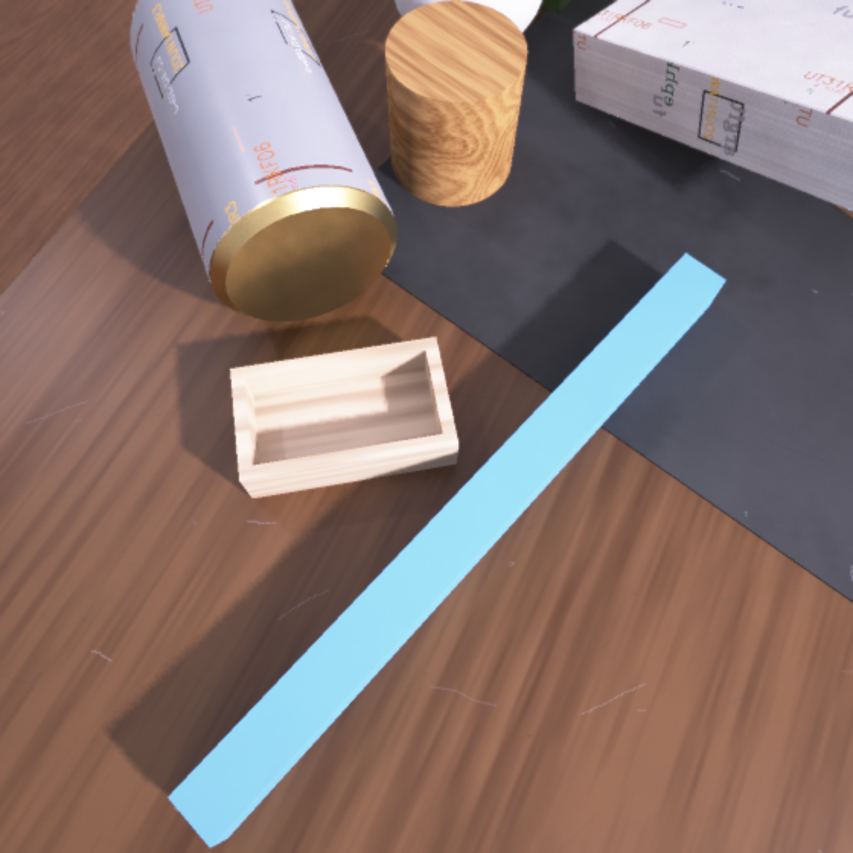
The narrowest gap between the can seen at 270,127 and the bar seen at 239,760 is 7.5cm.
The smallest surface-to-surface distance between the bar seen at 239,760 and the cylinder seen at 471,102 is 7.9cm.
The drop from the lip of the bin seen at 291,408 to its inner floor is 1.5cm.
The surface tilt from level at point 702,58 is 17 deg.
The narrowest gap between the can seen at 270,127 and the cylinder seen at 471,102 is 1.8cm.
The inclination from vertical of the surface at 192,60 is 67 deg.
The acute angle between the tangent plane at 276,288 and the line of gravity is 0 deg.
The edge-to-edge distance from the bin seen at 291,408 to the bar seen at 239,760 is 1.1cm.
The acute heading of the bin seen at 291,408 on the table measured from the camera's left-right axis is 10 deg.
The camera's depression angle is 67 deg.
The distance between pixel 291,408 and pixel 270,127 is 9.3cm.
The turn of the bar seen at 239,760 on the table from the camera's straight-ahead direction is 43 deg.
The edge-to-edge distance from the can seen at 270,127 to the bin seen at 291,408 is 2.0cm.
